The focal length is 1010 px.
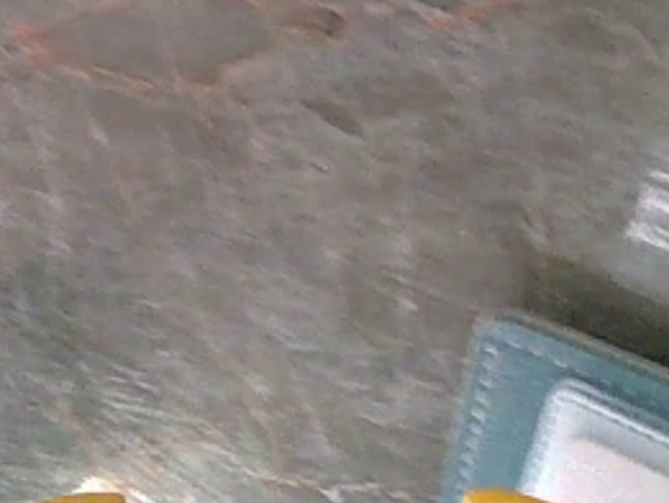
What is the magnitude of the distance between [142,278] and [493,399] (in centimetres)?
7.6

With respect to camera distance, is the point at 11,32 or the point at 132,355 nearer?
the point at 11,32

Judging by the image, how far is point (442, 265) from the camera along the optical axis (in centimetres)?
14.7

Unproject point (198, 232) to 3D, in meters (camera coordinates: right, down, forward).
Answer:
(-0.024, -0.004, 0.173)

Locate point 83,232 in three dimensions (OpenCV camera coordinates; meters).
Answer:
(-0.049, -0.004, 0.192)

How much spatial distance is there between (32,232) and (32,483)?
7.7 centimetres

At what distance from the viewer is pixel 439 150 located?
0.14m

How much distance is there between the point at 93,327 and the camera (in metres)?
0.20

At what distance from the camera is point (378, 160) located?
145 millimetres

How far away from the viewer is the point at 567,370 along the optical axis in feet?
0.44

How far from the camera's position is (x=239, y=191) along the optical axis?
0.16 meters

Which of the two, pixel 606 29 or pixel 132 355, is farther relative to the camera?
pixel 132 355

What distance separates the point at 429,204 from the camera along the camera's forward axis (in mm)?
143

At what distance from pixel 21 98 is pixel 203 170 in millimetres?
45

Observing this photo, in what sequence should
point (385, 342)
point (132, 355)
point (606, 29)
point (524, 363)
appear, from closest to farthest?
1. point (606, 29)
2. point (524, 363)
3. point (385, 342)
4. point (132, 355)

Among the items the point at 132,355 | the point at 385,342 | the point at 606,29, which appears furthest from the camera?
the point at 132,355

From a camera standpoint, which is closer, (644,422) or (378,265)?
(644,422)

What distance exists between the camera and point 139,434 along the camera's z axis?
212mm

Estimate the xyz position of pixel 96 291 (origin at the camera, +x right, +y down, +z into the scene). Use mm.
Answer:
(-47, 8, 198)

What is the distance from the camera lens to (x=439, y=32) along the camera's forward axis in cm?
12.9

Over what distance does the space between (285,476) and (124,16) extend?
0.289 ft

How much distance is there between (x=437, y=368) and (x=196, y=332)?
51mm
